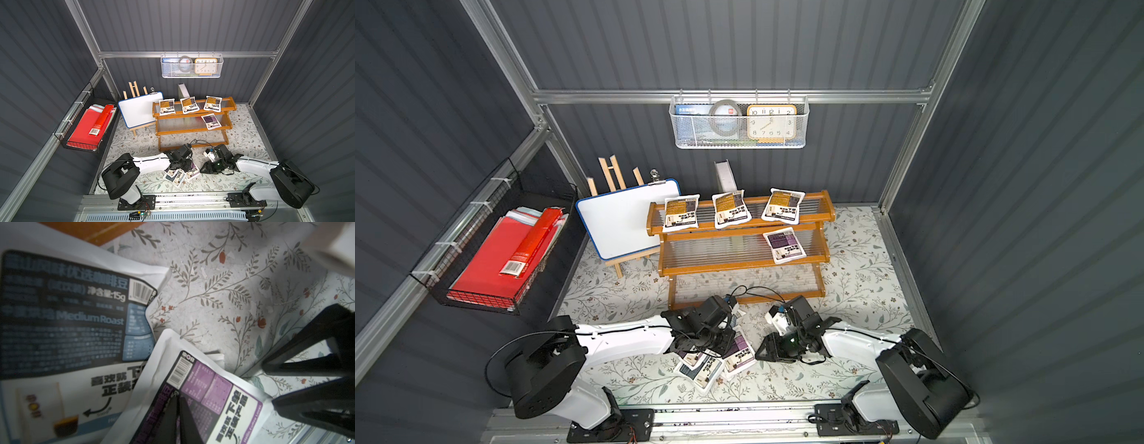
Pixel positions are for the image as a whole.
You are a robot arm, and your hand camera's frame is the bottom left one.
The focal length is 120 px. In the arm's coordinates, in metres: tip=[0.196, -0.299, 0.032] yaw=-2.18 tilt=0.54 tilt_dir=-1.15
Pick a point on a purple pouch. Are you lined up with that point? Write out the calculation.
Purple pouch: at (221, 395)
Going straight down, the gripper lands at: (177, 403)
Error right in the picture ≈ 0.038 m
Error up in the picture ≈ 0.002 m
Picture right, in the arm's axes = (cos(yaw), sin(yaw)) = (cos(-2.18), sin(-2.18)) = (-0.572, -0.820)
Picture up, in the arm's axes = (-sin(yaw), cos(yaw)) = (0.820, -0.572)
Move = error right · picture right + error up · picture up = 0.038 · (-0.572, -0.820) + 0.002 · (0.820, -0.572) = (-0.020, -0.032) m
Goal = tip + move = (0.196, -0.299) + (-0.020, -0.032) = (0.176, -0.331) m
Distance to move = √((-0.020)² + (-0.032)²) = 0.038 m
Lined up (within 0.02 m)? 0.038 ≥ 0.02, so no
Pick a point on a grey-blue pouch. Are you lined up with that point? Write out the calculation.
Grey-blue pouch: at (67, 317)
Going straight down, the gripper lands at: (177, 403)
Error right in the picture ≈ -0.064 m
Error up in the picture ≈ 0.059 m
Picture right, in the arm's axes = (cos(yaw), sin(yaw)) = (cos(-2.18), sin(-2.18)) = (-0.572, -0.820)
Picture up, in the arm's axes = (-sin(yaw), cos(yaw)) = (0.820, -0.572)
Move = error right · picture right + error up · picture up = -0.064 · (-0.572, -0.820) + 0.059 · (0.820, -0.572) = (0.085, 0.019) m
Goal = tip + move = (0.196, -0.299) + (0.085, 0.019) = (0.281, -0.280) m
Distance to move = √(0.085² + 0.019²) = 0.087 m
Lined up (within 0.02 m)? 0.087 ≥ 0.02, so no
